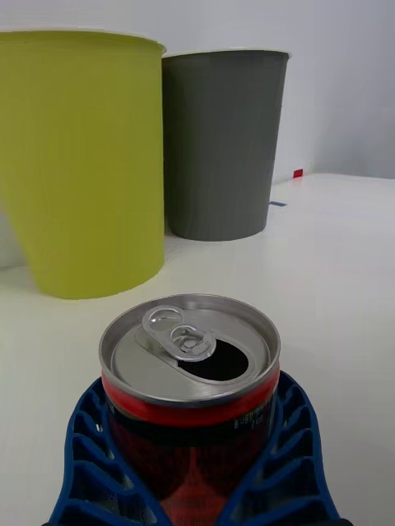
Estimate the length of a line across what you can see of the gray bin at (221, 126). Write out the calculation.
Actual size ≈ 22.4 cm
Edge pixels: (225, 51), (225, 239)
Size in pixels = 239 - 51 = 188 px
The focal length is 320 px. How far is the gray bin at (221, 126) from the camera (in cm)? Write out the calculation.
Depth = focal length × actual size / size in pixels = 320 × 22.4 / 188 = 38.1 cm
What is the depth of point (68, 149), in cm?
26.3
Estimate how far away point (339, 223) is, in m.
0.495
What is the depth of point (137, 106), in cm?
28.0
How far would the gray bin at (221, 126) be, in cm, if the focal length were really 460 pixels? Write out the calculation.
Depth = focal length × actual size / size in pixels = 460 × 22.4 / 188 = 54.8 cm
